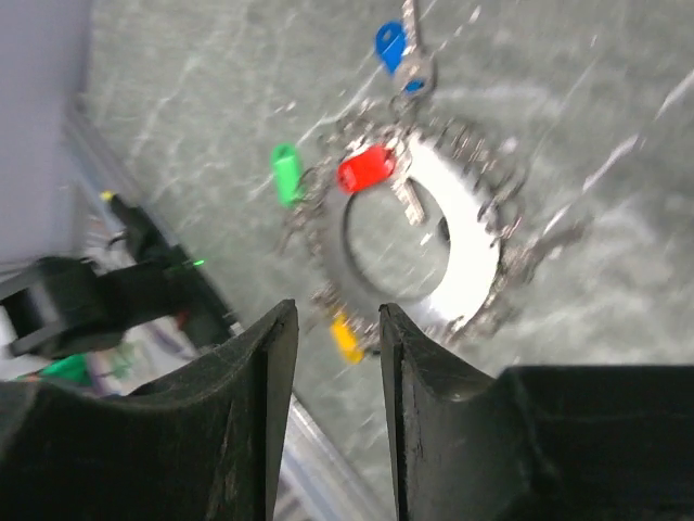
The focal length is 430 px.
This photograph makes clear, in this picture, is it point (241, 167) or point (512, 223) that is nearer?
point (512, 223)

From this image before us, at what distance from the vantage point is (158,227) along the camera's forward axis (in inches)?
18.72

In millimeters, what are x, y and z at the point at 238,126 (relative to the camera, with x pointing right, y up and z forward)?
(-98, 110, 356)

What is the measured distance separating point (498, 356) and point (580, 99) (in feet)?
0.485

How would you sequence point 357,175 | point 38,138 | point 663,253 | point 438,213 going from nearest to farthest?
point 663,253 < point 438,213 < point 357,175 < point 38,138

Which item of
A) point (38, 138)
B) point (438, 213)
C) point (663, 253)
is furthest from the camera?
point (38, 138)

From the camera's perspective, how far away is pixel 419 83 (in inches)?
9.75

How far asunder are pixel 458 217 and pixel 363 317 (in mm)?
109

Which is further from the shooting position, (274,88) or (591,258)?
(274,88)

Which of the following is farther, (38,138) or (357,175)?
(38,138)

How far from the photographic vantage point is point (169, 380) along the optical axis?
7.2 cm

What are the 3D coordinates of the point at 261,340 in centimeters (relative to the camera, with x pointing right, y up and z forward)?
(-2.1, -1.9, 9.7)

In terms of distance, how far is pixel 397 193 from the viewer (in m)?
0.276

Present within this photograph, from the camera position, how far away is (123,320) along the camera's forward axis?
40.5 cm

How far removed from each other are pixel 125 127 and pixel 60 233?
311 mm

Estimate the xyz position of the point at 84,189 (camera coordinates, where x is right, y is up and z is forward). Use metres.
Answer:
(-0.366, 0.092, 0.570)

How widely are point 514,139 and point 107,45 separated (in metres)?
0.457

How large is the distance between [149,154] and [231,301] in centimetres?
18.7

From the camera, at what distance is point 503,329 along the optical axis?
0.251 metres

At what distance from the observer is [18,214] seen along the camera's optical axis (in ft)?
2.024

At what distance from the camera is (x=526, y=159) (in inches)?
8.73

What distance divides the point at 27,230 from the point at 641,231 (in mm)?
778

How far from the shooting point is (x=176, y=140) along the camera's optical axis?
1.374 feet
